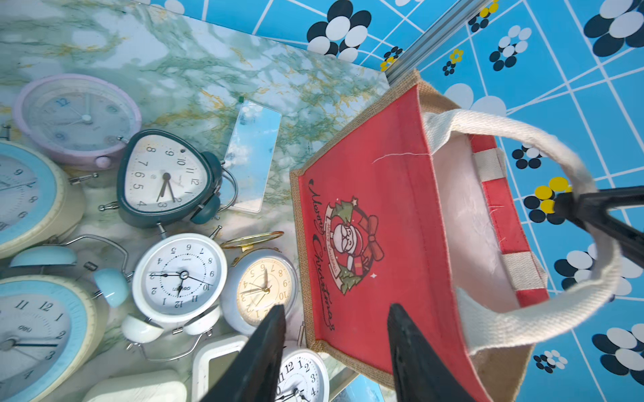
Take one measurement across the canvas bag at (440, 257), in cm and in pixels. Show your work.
True size ≈ 24.6 cm
Opposite edges: (379, 382), (508, 118)
Apparent size = √((508 − 379)² + (382 − 118)²) = 294 px
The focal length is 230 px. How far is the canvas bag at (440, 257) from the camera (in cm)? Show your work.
Distance from the camera = focal length × true size ÷ apparent size = 230 × 24.6 ÷ 294 = 19.2 cm
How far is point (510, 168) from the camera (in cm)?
51.9
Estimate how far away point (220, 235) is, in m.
0.291
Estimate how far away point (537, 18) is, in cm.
46.2
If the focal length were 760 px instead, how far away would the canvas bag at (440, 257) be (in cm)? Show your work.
Distance from the camera = focal length × true size ÷ apparent size = 760 × 24.6 ÷ 294 = 63.6 cm
